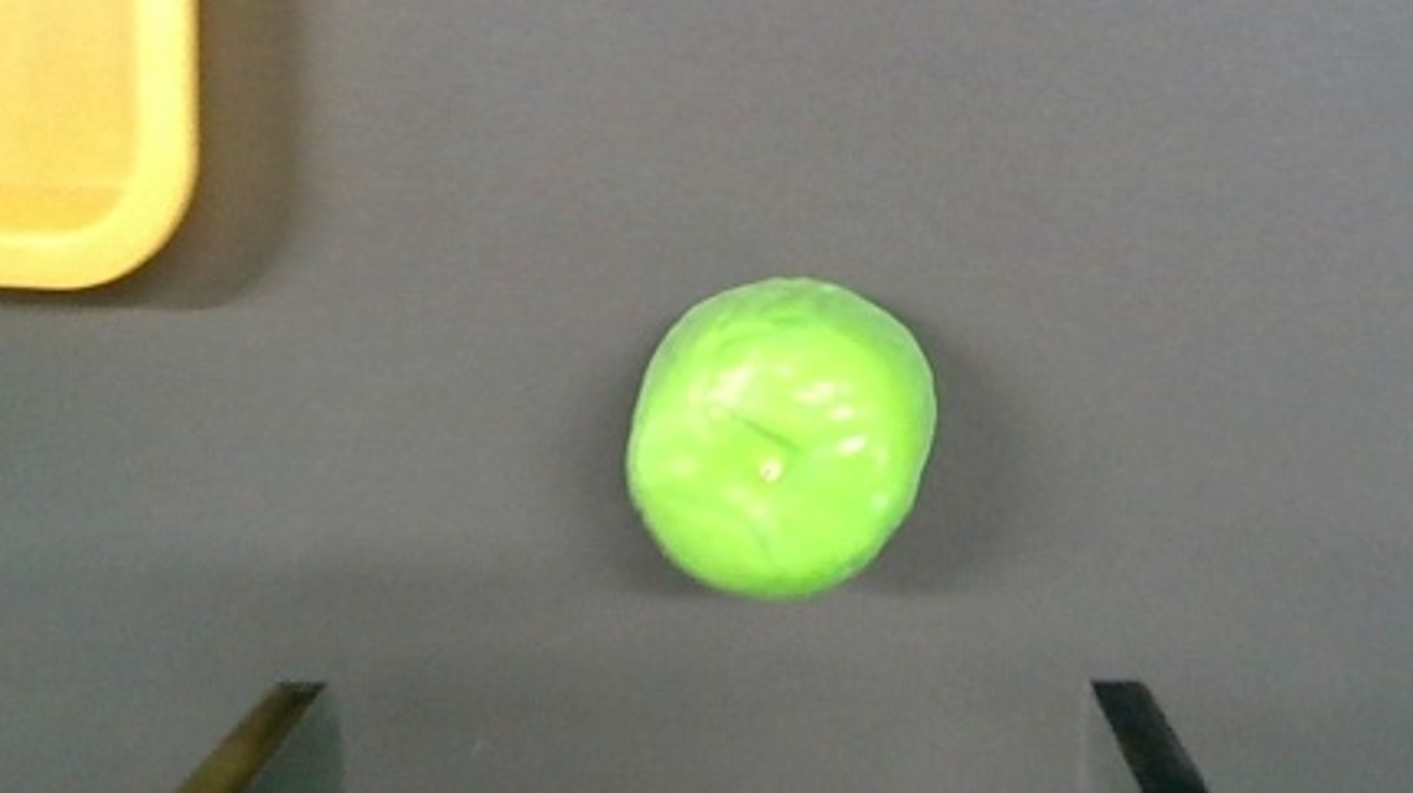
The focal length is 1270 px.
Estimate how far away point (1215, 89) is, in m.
0.33
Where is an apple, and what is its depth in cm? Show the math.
Location: (781, 438)
Endpoints: (728, 590), (830, 284)
Size in pixels = √((830 − 728)² + (590 − 284)²) = 323 px
True size ≈ 7.6 cm
Depth = focal length × true size ÷ size in pixels = 1270 × 7.6 ÷ 323 = 29.9 cm
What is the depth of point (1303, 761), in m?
0.35
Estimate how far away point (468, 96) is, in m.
0.34
